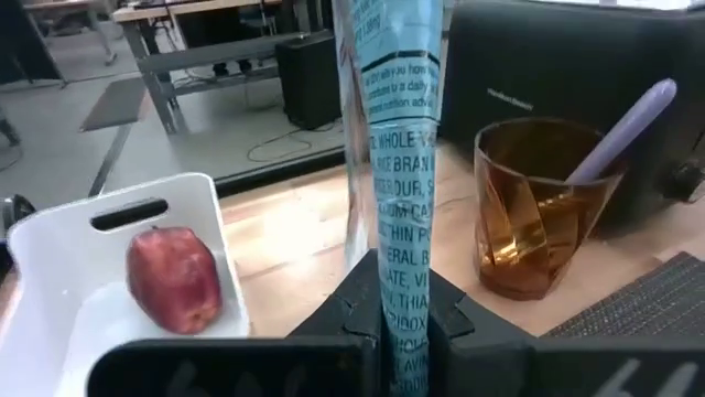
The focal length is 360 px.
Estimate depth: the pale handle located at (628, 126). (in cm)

~20.7 cm.

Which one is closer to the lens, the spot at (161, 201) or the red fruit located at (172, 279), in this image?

The red fruit located at (172, 279).

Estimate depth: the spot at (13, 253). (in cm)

~24.6 cm.

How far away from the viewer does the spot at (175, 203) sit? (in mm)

~294 mm.

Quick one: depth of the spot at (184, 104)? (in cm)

~302.9 cm.

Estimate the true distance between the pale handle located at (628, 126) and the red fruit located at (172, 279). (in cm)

~29.9 cm.

